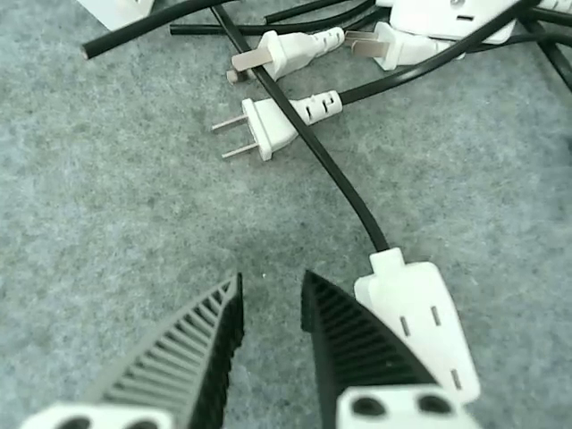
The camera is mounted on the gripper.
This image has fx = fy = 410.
**Question:** Pixel x=239, y=29 is further than the double socket at pixel x=421, y=312 by how much?
a) 2.7cm b) 0.8cm c) 1.4cm d) 5.0cm
**Answer:** a

**Question:** Checking: how far is the loose plug at pixel x=267, y=125 from my camera right now?
a) 9.4cm b) 15.2cm c) 5.8cm d) 3.6cm
**Answer:** b

**Question:** How far away does pixel x=438, y=237 sit from the point where this was shot?
a) 16.4cm b) 23.3cm c) 33.0cm
**Answer:** a

